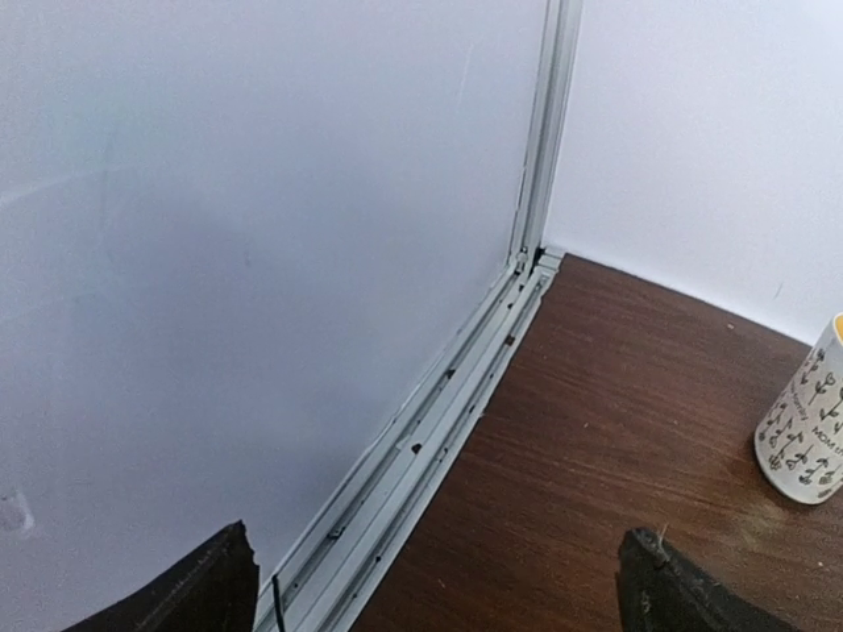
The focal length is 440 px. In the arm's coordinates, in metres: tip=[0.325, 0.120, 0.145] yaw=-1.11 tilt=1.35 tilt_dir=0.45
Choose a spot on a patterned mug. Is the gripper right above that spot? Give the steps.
Patterned mug: pixel (800, 433)
Going straight down, the gripper lands: below the image
Offset right in the image ≈ 0.251 m
Offset up in the image ≈ 0.096 m
Image right, in the arm's axes = (cos(yaw), sin(yaw)) = (cos(-1.11), sin(-1.11)) = (0.445, -0.896)
Image up, in the arm's axes = (-sin(yaw), cos(yaw)) = (0.896, 0.445)
Move = offset right · image right + offset up · image up = 0.251 · (0.445, -0.896) + 0.096 · (0.896, 0.445) = (0.198, -0.182) m
New position = tip + move = (0.325, 0.120) + (0.198, -0.182) = (0.523, -0.062) m
Length of the move = √(0.198² + (-0.182)²) = 0.269 m
Lined up (within 0.02 m)? 0.269 ≥ 0.02, so no
